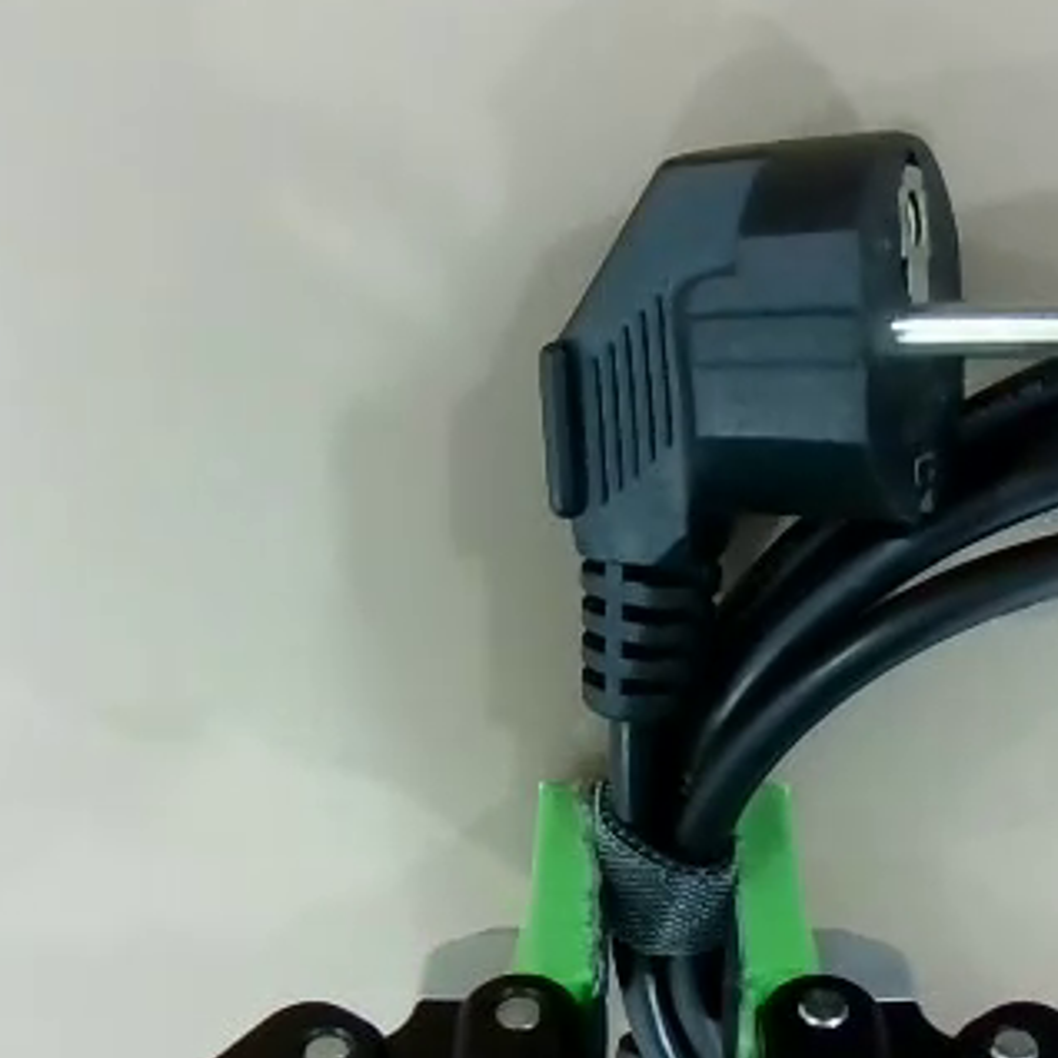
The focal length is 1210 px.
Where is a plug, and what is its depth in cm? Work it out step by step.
Pixel: (756, 357)
Edges: (616, 243), (865, 516)
Span in the image = sqrt((865 - 616)^2 + (516 - 243)^2) = 369 px
Physical span: about 3.6 cm
Distance = focal length * physical span / span in the image = 1210 * 3.6 / 369 = 11.8 cm
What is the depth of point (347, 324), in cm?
13.4
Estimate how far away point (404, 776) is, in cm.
15.8
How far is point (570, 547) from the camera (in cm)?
14.5
